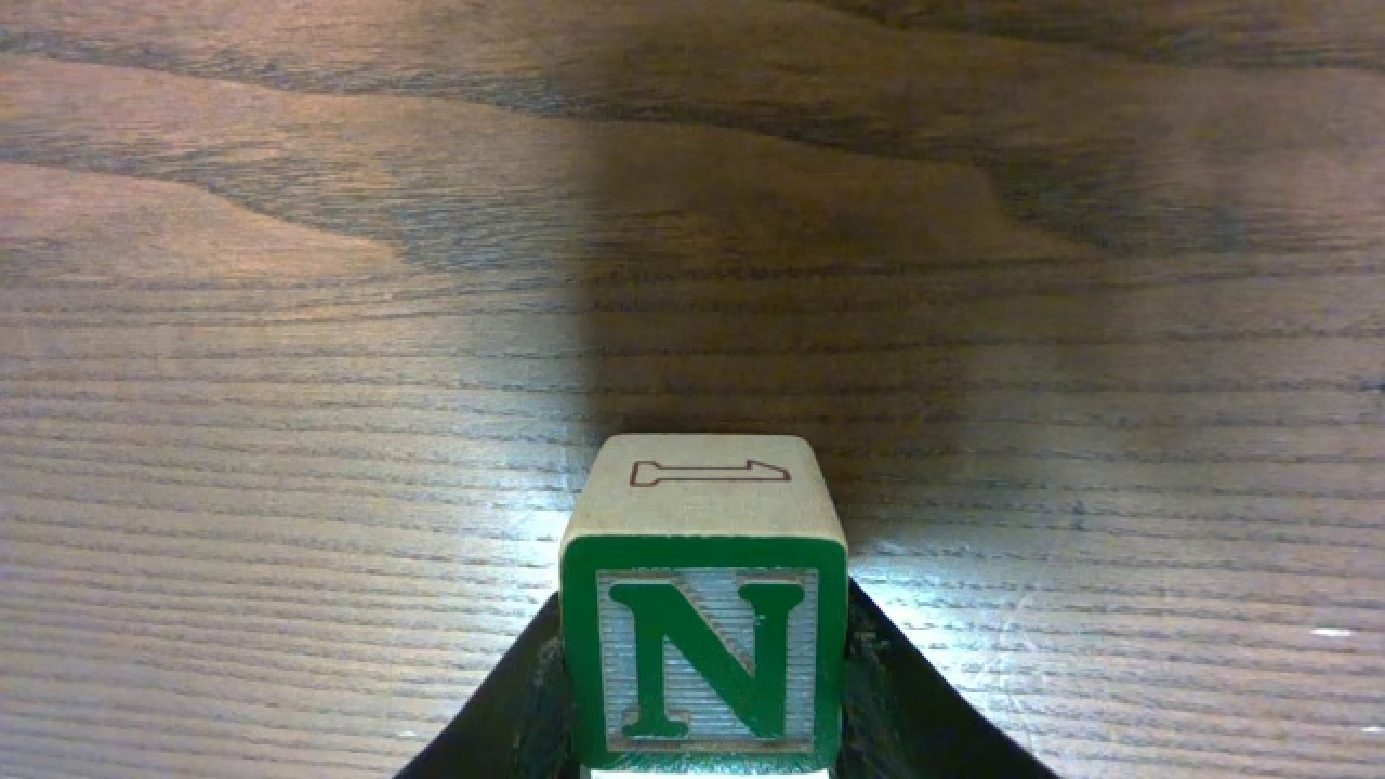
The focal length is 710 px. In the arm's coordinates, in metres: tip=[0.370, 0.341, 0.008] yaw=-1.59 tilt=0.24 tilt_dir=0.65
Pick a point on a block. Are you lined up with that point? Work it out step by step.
Block: at (704, 542)
Where the gripper would land: (684, 643)
Error right in the picture ≈ 0.005 m
Error up in the picture ≈ 0.023 m
Picture right, in the arm's axes = (cos(yaw), sin(yaw)) = (cos(-1.59), sin(-1.59)) = (-0.019, -1.000)
Picture up, in the arm's axes = (-sin(yaw), cos(yaw)) = (1.000, -0.019)
Move = error right × picture right + error up × picture up = 0.005 × (-0.019, -1.000) + 0.023 × (1.000, -0.019) = (0.023, -0.005) m
Target = tip + move = (0.370, 0.341) + (0.023, -0.005) = (0.393, 0.336) m
Length of the move = √(0.023² + (-0.005)²) = 0.024 m
Lined up (within 0.02 m)? 0.024 ≥ 0.02, so no
